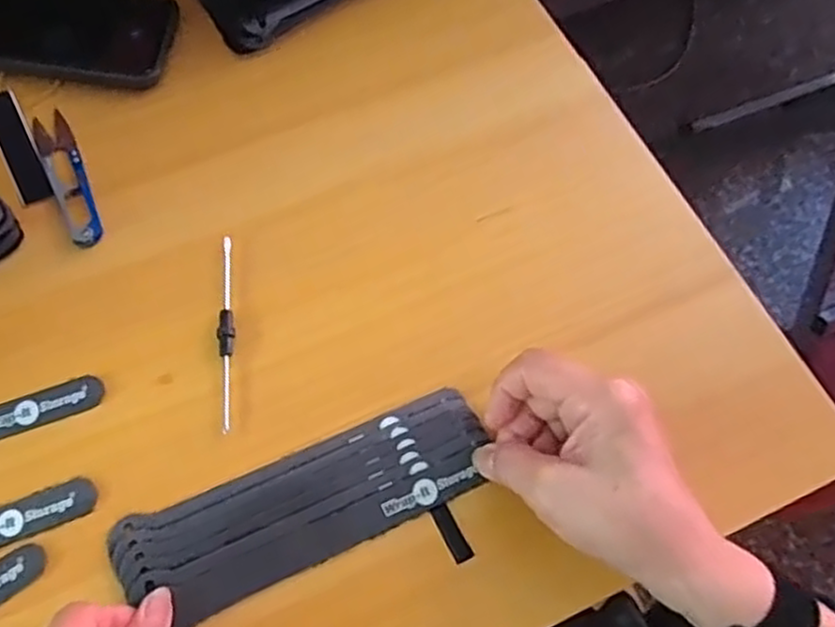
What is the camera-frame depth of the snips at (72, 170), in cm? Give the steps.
Edge pixels: (37, 118), (88, 248)
Physical size across the line of sight ≈ 8.5 cm
Size in pixels = sqrt((88 - 37)^2 + (248 - 118)^2) = 140 px
Focal length ≈ 740 px
Distance from the camera = focal length * physical size / size in pixels = 740 * 8.5 / 140 = 44.9 cm
